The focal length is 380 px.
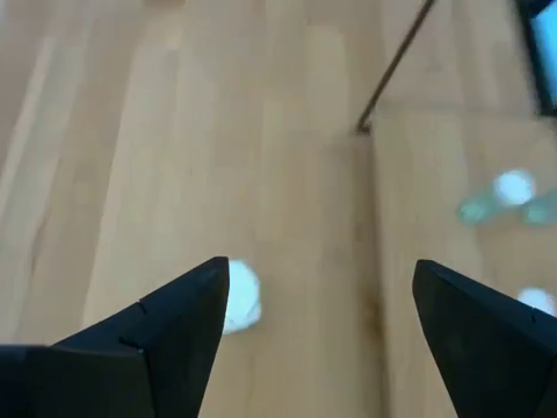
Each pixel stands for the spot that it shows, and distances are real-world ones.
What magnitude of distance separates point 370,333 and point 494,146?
218 mm

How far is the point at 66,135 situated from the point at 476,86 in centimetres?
45.4

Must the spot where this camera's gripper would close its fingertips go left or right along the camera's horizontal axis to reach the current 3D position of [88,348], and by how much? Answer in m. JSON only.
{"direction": "left", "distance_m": 0.043}

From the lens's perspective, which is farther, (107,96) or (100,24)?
(100,24)

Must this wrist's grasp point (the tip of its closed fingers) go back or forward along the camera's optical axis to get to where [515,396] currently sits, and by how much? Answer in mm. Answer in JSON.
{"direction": "back", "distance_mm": 45}

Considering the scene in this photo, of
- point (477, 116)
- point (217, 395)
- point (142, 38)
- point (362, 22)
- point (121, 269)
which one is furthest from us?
point (362, 22)

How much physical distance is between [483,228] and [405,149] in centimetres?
9.9

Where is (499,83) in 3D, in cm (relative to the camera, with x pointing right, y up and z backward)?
(27.0, 15.4, -44.8)

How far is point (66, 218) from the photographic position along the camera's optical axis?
1.115ft

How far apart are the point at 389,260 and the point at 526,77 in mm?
333

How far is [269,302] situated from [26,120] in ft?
0.960

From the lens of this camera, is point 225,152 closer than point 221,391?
No

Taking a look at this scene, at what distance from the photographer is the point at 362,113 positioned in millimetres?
411

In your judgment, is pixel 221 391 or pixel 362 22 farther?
pixel 362 22

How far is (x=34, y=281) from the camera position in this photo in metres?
0.320

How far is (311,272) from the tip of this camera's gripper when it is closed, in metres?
0.241

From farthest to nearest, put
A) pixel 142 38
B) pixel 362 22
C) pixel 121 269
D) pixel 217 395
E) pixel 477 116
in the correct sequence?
pixel 362 22 > pixel 142 38 > pixel 477 116 > pixel 121 269 > pixel 217 395

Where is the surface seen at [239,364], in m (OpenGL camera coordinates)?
(-0.033, -0.130, -0.315)

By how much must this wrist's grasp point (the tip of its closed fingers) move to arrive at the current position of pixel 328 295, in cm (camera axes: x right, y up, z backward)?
(3.3, -5.9, -23.2)

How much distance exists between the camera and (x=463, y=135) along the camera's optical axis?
0.361 meters

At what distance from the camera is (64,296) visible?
0.318 metres

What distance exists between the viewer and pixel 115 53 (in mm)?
403

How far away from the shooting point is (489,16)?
0.484 meters

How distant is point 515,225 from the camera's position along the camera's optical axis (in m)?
0.334

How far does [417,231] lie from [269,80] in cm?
22.5

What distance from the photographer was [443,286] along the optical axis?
87 millimetres

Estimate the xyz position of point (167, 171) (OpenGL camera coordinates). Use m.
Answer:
(-0.107, 0.036, -0.365)
